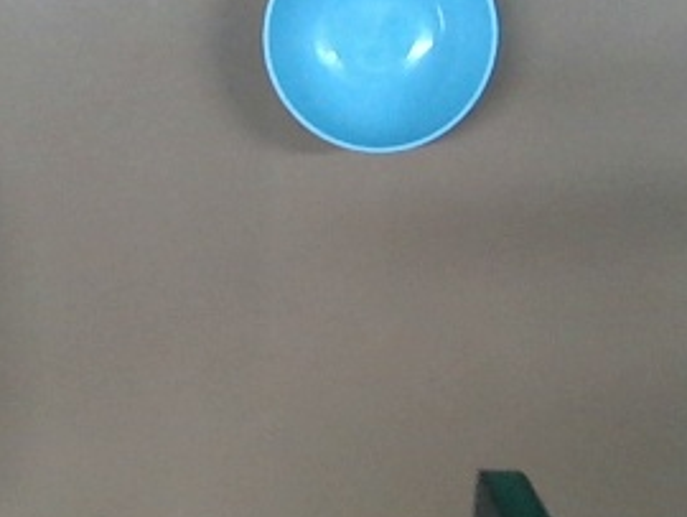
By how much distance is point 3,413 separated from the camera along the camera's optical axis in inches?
26.65

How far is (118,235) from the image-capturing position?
2.118 ft

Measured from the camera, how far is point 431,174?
2.124 ft

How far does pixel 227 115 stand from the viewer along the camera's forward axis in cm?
62.8

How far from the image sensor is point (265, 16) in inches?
22.10

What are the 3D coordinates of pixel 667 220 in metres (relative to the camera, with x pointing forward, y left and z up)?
(0.665, -0.210, 0.027)

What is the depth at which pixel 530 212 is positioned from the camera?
2.159 feet

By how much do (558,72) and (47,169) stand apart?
0.336 meters

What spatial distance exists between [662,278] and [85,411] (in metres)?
0.398

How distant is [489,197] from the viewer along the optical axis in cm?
65.4

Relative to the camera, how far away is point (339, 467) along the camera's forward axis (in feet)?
2.305

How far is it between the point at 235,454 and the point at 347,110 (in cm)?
25.6

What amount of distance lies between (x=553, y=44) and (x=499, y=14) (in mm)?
39

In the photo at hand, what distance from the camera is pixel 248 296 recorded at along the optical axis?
66.3 cm

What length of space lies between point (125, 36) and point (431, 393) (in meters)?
0.313

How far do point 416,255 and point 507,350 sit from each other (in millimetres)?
91

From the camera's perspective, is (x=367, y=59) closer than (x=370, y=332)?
Yes

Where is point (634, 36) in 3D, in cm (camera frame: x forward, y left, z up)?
(62.9, -18.3, 14.0)

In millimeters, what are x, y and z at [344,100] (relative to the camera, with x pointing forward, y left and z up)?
(604, 0, 98)

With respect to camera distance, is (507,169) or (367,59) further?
(507,169)
